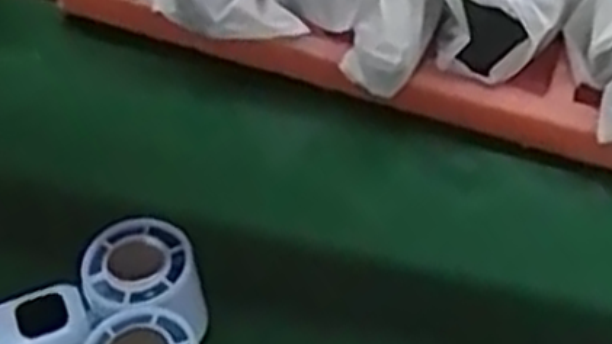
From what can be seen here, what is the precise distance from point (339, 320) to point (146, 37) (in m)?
0.256

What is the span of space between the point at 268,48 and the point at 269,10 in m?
0.025

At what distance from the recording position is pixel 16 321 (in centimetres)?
53.7

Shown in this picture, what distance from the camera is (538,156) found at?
701mm

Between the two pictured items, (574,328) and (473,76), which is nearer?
(574,328)

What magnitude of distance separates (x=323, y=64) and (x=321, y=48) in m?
0.011

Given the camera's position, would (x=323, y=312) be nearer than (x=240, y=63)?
Yes

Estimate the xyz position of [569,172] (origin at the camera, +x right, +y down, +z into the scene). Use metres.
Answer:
(0.170, 0.000, 0.707)

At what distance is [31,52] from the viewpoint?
761mm

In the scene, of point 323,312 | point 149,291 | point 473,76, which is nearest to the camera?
point 149,291

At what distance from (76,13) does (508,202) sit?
0.322 m

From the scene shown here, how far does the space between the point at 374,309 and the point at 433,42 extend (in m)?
0.215

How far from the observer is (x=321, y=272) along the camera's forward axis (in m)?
0.572

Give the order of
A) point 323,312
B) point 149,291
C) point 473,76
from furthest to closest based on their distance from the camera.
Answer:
point 473,76, point 323,312, point 149,291

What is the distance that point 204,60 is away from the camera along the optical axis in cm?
73.3

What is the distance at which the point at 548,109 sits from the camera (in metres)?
0.685

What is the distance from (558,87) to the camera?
698 millimetres

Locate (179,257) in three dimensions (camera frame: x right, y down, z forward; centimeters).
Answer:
(-6.1, 4.1, 53.3)

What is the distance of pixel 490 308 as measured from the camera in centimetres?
57.3

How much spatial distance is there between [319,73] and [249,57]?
0.155 ft

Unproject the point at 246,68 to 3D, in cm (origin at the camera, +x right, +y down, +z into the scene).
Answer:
(-3.9, -6.8, 71.9)

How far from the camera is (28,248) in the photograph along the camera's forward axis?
2.204ft
